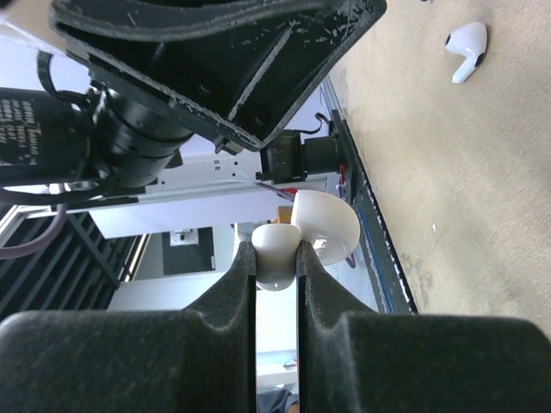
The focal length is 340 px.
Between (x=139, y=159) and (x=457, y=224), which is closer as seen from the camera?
(x=457, y=224)

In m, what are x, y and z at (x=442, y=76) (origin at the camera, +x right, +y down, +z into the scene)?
(0.094, -0.078, 0.194)

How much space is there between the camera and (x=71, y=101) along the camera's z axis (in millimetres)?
199

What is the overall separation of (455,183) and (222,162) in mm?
398

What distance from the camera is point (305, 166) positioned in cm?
56.1

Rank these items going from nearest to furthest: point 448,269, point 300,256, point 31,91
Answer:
1. point 300,256
2. point 31,91
3. point 448,269

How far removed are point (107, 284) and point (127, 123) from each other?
143.56 inches

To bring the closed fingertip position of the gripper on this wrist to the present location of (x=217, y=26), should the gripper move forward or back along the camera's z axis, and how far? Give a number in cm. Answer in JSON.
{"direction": "back", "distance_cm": 2.0}

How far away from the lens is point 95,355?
32mm

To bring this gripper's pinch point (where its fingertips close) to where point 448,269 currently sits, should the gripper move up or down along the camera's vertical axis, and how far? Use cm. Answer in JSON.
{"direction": "down", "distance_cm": 2.2}

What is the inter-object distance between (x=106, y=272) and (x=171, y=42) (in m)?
3.637

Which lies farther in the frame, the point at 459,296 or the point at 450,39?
the point at 459,296

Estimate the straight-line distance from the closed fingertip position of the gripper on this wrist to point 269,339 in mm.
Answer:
2830

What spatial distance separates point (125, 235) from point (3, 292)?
1590 millimetres

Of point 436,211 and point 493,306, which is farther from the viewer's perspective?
point 436,211

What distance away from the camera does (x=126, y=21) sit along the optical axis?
12.8 cm

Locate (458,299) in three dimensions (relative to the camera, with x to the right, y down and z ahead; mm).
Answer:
(111, 56, 211)

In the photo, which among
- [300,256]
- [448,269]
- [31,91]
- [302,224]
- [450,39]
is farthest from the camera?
[448,269]

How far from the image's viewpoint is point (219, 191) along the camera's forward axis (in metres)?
1.001

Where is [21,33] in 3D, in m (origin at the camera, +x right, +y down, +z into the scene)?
(-0.100, -0.069, 0.130)

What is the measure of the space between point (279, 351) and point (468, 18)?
2807 millimetres

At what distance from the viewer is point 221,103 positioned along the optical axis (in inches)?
6.27

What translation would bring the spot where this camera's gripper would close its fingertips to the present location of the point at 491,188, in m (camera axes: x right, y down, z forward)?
(0.101, -0.027, 0.009)

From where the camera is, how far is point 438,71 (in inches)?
7.81

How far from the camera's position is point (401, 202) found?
0.307m

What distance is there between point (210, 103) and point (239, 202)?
967mm

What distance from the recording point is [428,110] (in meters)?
0.221
